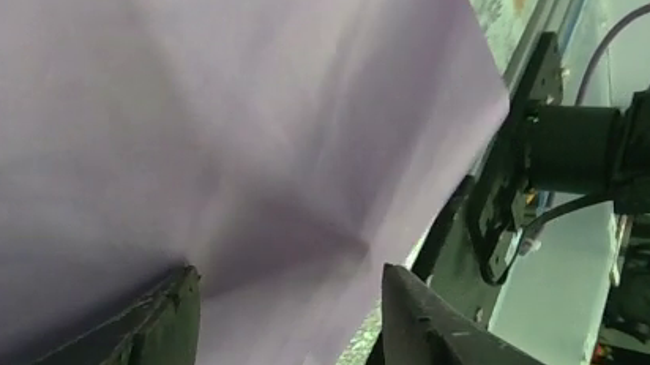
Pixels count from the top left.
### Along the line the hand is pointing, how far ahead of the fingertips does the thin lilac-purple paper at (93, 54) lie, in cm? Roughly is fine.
4 cm

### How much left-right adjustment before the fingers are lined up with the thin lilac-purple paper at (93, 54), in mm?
Left by 45 mm

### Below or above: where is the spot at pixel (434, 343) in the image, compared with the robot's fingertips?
Below

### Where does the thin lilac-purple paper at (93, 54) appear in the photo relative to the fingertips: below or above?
Above

